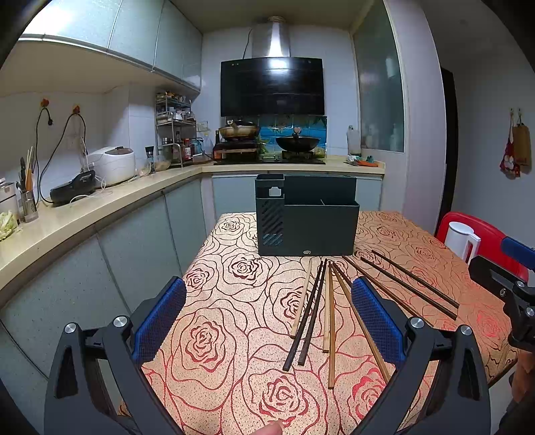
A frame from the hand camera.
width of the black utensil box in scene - 20.4 centimetres
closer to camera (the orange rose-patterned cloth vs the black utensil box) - the orange rose-patterned cloth
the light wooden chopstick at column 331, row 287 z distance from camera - 32.0 centimetres
